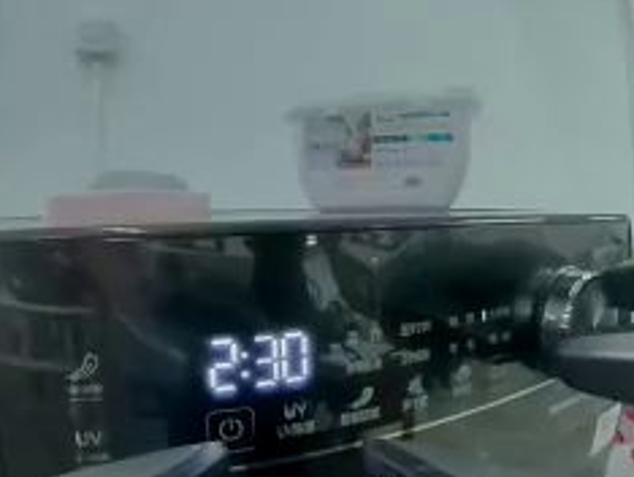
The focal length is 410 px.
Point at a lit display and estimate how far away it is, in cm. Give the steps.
Position in the image: (258, 364)
Edge pixels: (205, 370), (313, 358)
Apparent size = √((313 - 205)² + (370 - 358)²) = 109 px
Physical size ≈ 4.1 cm
Depth = focal length · physical size / apparent size = 410 · 4.1 / 109 = 15.4 cm
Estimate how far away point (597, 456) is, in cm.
24.7
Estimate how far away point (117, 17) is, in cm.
82.7
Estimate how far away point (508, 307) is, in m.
0.19
